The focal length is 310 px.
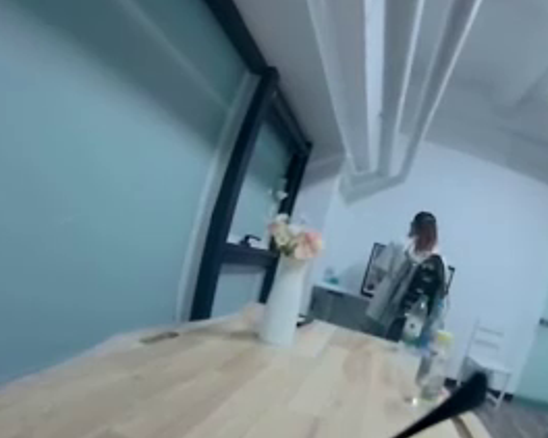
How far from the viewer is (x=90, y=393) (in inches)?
15.84

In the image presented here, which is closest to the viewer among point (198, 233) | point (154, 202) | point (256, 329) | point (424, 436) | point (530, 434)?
point (424, 436)

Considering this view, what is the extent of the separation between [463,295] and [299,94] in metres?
2.56

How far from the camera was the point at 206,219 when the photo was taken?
4.891 ft

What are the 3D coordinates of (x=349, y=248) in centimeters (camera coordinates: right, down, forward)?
(78.4, 28.8, 326.9)

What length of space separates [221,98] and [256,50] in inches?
10.52

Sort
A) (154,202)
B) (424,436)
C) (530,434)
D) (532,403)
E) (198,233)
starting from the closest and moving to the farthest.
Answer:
(424,436) < (154,202) < (198,233) < (530,434) < (532,403)

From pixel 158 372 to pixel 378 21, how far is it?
1686mm

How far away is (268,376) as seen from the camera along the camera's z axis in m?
0.59

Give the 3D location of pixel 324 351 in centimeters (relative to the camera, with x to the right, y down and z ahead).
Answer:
(13.2, 37.4, 83.5)

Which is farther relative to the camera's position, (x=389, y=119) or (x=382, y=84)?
(x=389, y=119)

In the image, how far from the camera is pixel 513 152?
9.729 feet

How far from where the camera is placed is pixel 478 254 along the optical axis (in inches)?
112.40

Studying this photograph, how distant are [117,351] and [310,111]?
1.68m

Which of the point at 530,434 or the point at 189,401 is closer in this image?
the point at 189,401

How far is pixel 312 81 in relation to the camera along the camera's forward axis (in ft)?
5.16

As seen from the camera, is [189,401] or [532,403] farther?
[532,403]

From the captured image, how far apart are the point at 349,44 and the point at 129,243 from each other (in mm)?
1294

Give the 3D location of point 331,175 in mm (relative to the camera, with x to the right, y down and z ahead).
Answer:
(412, -333, 2392)

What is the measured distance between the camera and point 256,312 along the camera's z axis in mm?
1164

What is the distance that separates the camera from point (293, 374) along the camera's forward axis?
2.040 feet

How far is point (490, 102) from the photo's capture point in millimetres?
3157

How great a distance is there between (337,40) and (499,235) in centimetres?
266.6
